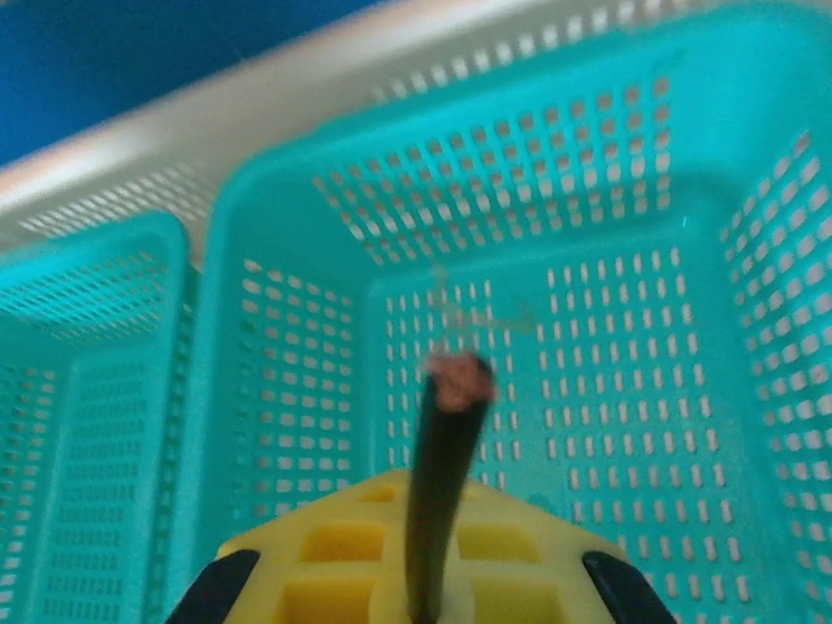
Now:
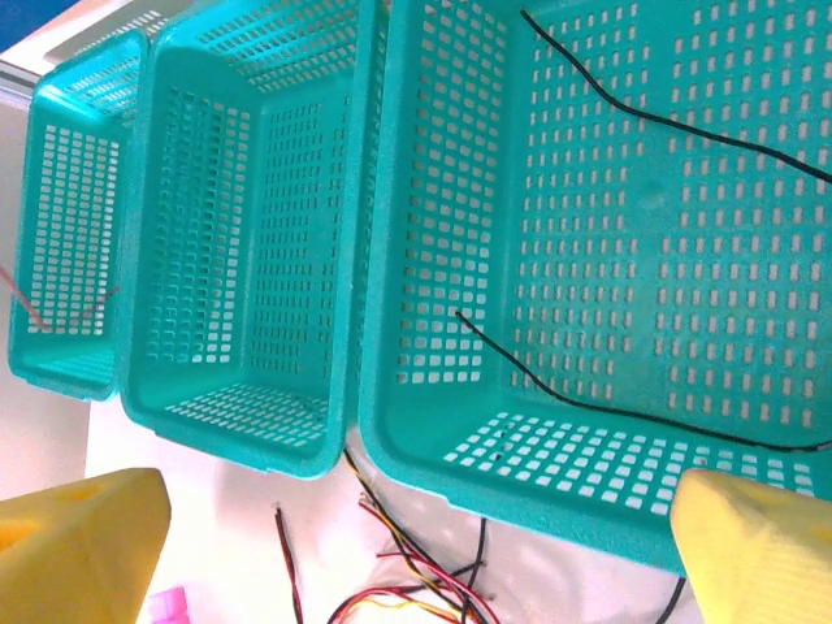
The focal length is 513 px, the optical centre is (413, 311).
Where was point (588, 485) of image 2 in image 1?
out of view
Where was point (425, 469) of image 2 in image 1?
out of view
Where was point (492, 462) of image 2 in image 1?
out of view
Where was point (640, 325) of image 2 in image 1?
out of view
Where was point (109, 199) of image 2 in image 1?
out of view
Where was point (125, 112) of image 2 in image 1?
out of view
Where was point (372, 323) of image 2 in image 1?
out of view
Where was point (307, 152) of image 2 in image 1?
[126, 422]
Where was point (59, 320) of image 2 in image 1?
out of view
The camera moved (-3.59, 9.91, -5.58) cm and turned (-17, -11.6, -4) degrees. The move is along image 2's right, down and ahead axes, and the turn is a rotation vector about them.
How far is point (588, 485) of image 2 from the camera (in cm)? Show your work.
In image 1: out of view, so can't triangulate
Estimated depth ~ 24.4 cm
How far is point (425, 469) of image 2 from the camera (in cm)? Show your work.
In image 1: out of view, so can't triangulate
Estimated depth ~ 27.0 cm
